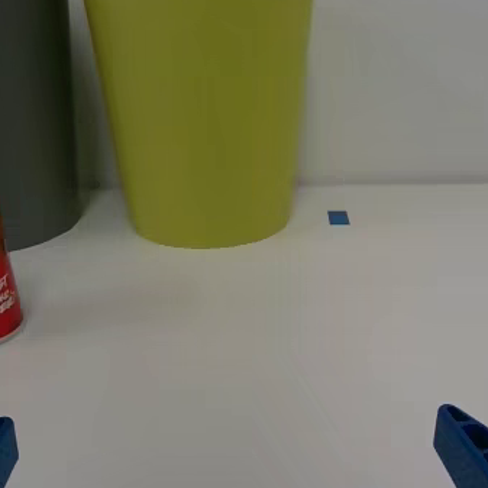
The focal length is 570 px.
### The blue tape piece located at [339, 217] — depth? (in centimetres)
55.9 centimetres

